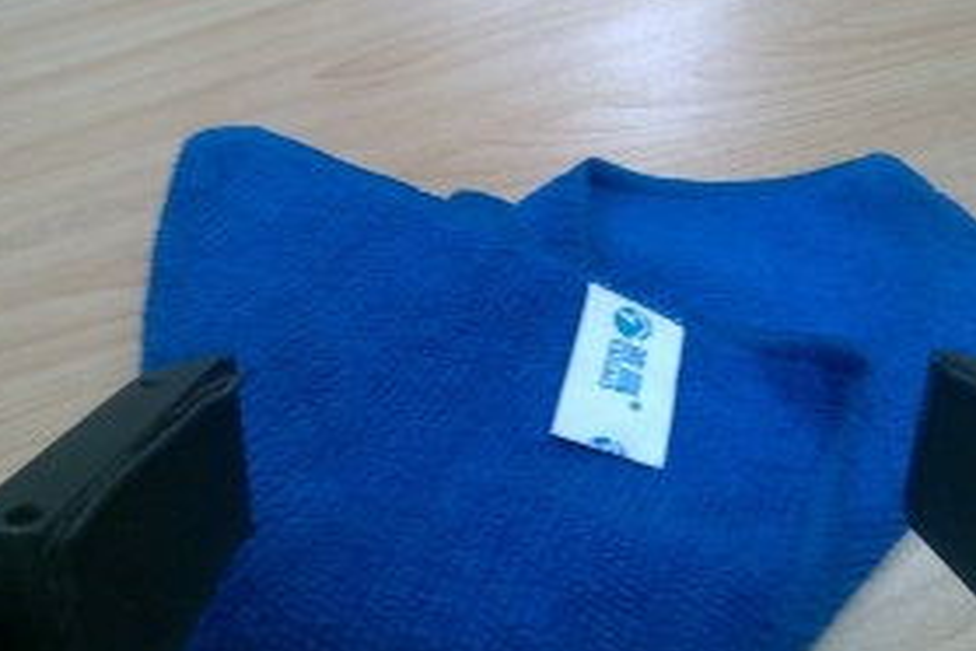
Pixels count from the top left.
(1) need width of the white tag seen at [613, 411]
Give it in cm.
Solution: 2.2 cm wide.
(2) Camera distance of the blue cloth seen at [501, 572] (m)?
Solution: Looks like 0.123 m.
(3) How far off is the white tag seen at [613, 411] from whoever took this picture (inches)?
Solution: Maybe 6.1 in.
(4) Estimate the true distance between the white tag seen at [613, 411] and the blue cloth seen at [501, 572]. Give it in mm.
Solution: 46 mm
